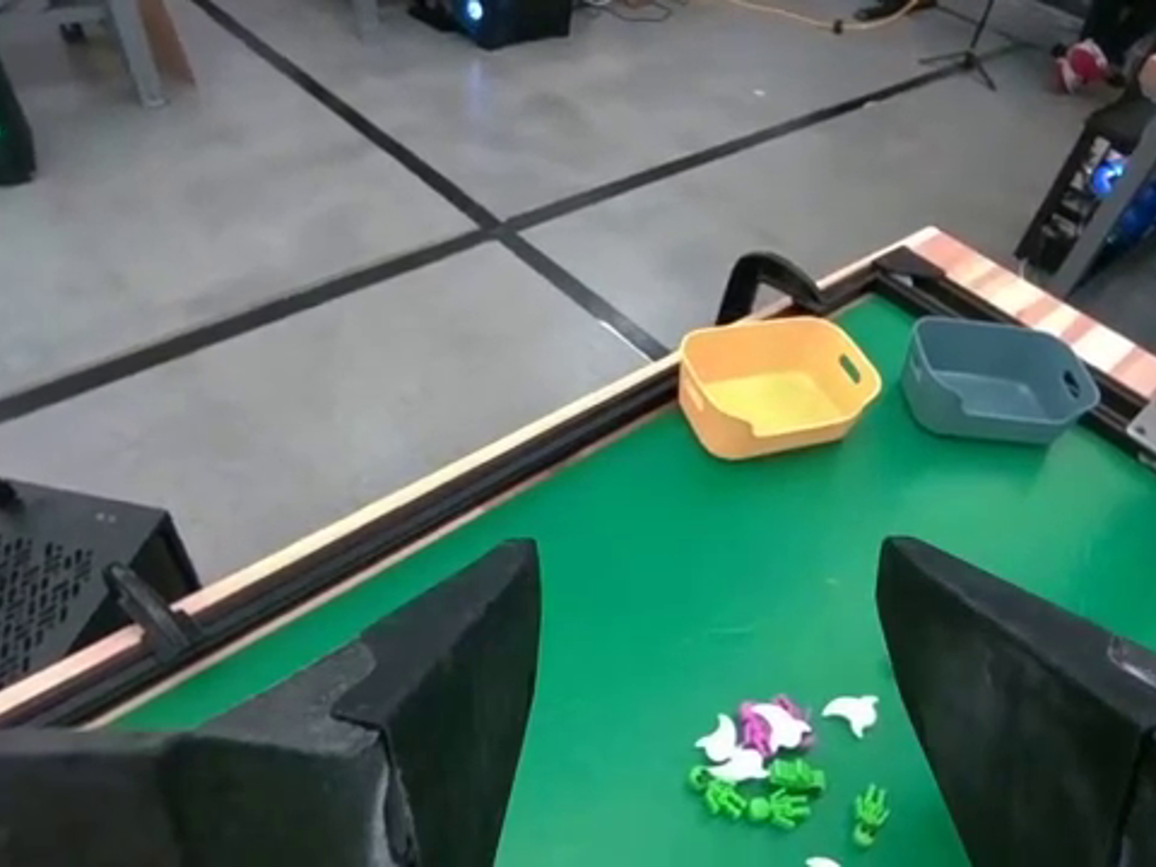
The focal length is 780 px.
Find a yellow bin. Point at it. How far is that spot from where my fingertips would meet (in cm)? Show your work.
Where the fingertips would meet: at (710, 578), depth ≈ 11.0 cm
Yellow bin: at (779, 374), depth ≈ 70.4 cm
Ahead = object depth - fingertip depth = 70.4 - 11.0 = 59.4 cm
Right of the fingertips ≈ 11.6 cm
Down from the fingertips ≈ -7.9 cm
Distance = sqrt(ahead^2 + right^2 + down^2) = sqrt(59.4^2 + 11.6^2 + (-7.9)^2) = 61.0 cm
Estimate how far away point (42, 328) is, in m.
1.912
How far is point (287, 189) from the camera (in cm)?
249.9
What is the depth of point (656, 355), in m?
2.179
